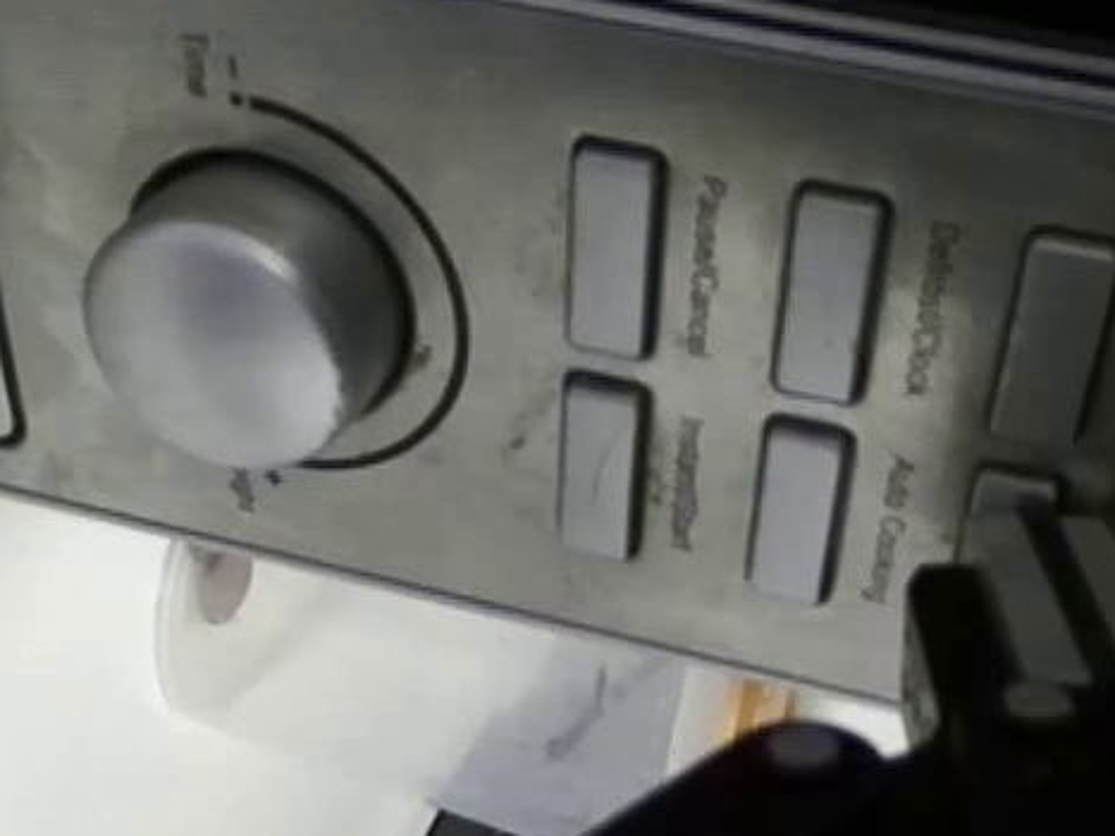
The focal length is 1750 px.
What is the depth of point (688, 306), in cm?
17.0
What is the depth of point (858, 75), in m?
0.152
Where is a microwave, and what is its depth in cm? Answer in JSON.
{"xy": [588, 87], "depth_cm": 15.9}
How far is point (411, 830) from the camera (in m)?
0.650
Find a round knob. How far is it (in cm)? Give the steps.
Pixel: (249, 302)
Endpoints: (138, 205), (352, 419)
Size in the image = √((352 - 138)² + (419 - 205)²) = 303 px
Physical size ≈ 2.9 cm
Distance from the camera = focal length · physical size / size in the image = 1750 · 2.9 / 303 = 16.7 cm
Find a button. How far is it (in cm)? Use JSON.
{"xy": [844, 218], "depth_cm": 16.0}
